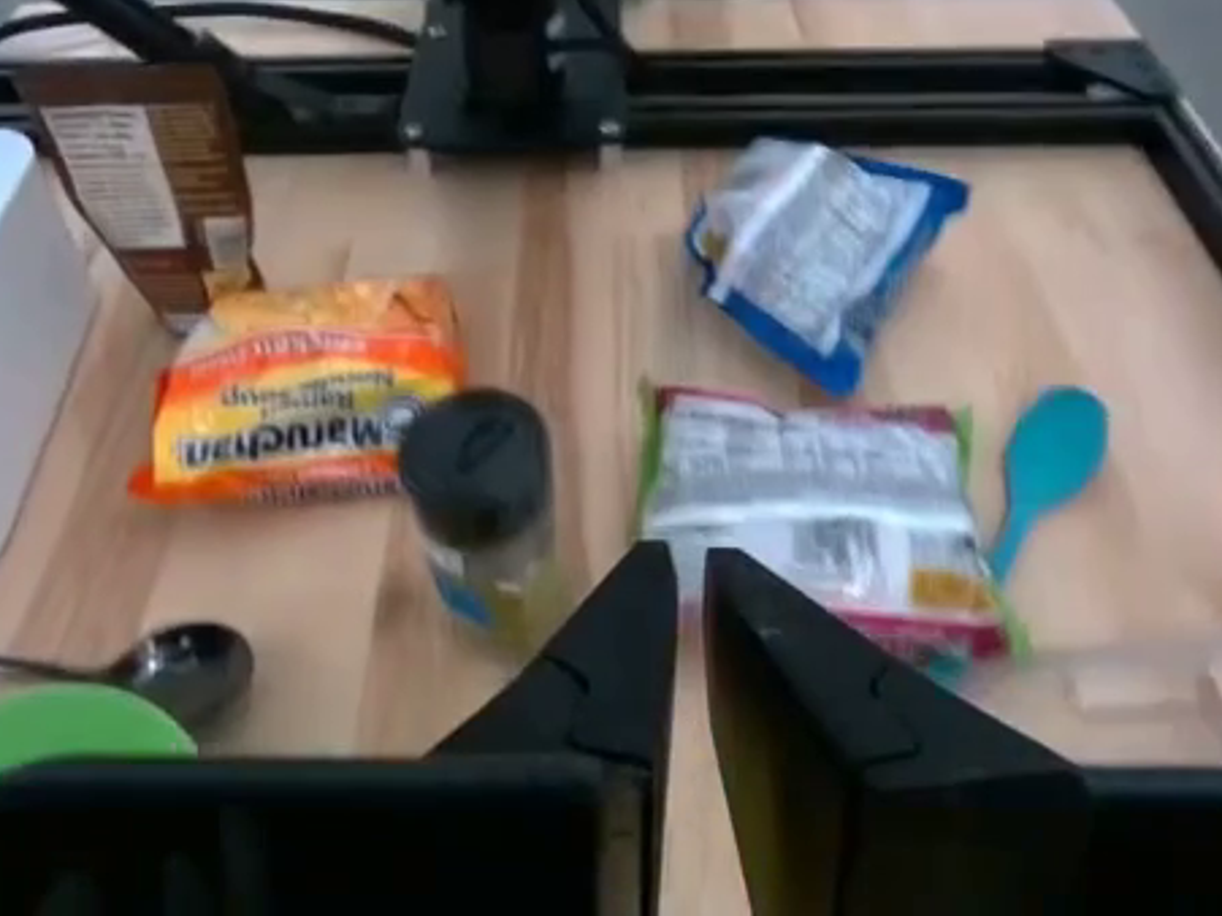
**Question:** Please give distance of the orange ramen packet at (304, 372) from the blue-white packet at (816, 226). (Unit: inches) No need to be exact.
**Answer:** roughly 9 inches

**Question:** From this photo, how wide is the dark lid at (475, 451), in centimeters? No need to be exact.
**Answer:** roughly 4 centimeters

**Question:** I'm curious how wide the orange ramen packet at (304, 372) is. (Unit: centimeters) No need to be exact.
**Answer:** roughly 12 centimeters

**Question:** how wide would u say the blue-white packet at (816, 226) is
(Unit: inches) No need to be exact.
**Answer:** roughly 4 inches

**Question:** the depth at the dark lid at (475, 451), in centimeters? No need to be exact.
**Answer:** roughly 25 centimeters

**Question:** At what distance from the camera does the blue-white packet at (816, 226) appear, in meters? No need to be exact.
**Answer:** roughly 0.39 meters

